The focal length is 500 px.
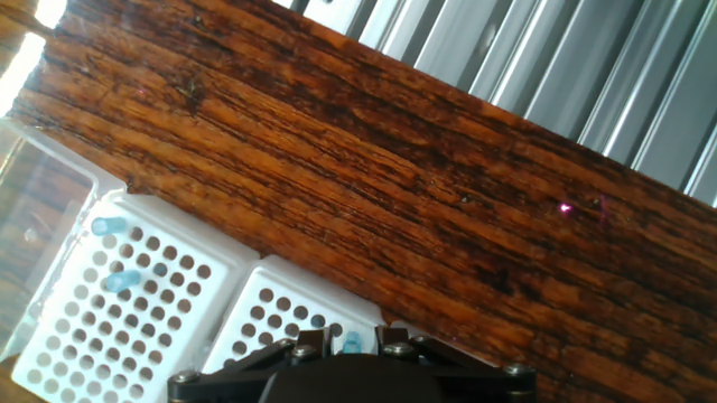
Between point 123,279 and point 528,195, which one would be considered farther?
point 528,195

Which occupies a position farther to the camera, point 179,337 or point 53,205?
point 53,205

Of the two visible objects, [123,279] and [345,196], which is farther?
[345,196]

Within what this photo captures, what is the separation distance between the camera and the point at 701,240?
1.094 feet

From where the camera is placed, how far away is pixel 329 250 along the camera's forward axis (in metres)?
0.33

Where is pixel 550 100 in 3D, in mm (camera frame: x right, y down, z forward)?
(124, -64, 335)

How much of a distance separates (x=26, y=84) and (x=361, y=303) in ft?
0.86

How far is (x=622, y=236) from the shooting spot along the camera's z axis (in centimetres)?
33.3

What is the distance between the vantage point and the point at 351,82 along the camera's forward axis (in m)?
0.33

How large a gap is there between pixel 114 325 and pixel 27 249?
106 millimetres

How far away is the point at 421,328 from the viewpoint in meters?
0.33

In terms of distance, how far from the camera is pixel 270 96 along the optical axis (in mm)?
333

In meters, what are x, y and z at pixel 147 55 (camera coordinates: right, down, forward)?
(-0.141, -0.093, 0.332)

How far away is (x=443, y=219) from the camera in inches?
13.08

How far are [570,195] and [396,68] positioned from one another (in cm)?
14.2

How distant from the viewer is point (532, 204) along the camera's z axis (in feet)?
1.09

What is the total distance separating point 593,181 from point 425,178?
0.361 ft

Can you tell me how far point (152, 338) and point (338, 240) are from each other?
12.4cm

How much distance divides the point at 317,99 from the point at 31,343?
0.22 metres

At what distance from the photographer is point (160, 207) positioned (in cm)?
30.4

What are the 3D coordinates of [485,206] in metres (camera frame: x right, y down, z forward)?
(0.081, 0.006, 0.333)
